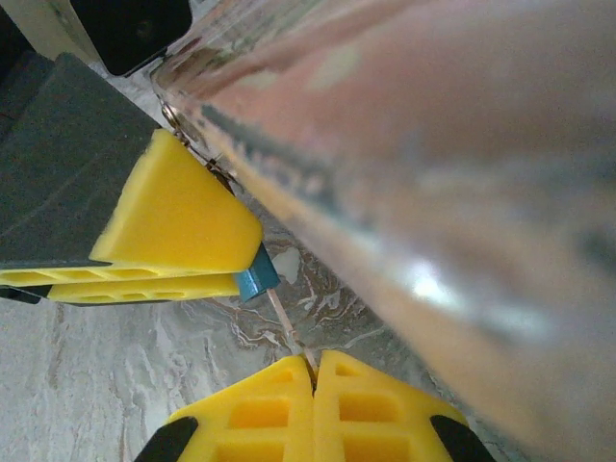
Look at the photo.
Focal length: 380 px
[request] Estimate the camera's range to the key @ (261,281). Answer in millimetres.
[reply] 94
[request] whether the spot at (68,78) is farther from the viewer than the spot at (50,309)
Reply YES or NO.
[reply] NO
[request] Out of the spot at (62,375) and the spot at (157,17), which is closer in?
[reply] spot at (157,17)
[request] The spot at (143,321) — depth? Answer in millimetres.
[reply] 216
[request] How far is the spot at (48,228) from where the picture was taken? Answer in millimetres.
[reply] 68
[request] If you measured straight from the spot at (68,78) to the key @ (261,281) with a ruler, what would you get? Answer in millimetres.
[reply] 60
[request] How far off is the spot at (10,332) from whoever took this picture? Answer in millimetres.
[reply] 291
